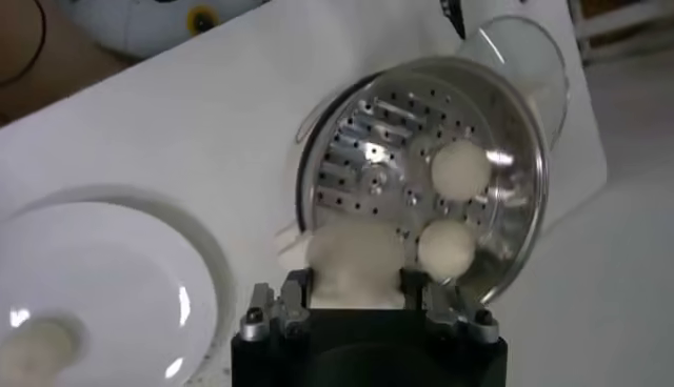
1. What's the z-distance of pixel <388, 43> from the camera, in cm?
~54.9 centimeters
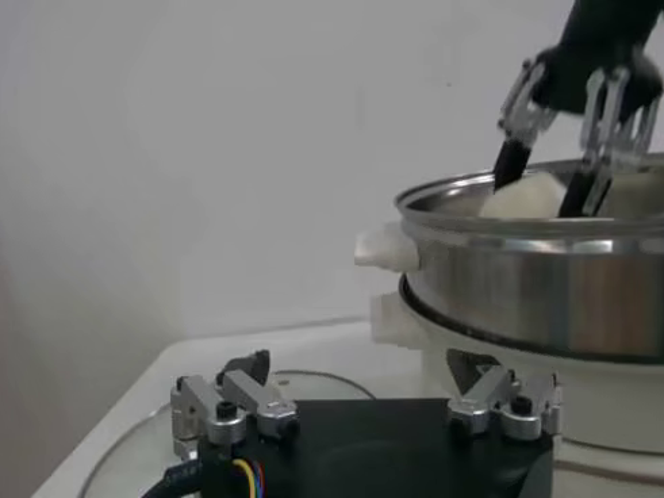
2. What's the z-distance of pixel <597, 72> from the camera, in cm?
~26.8 centimeters
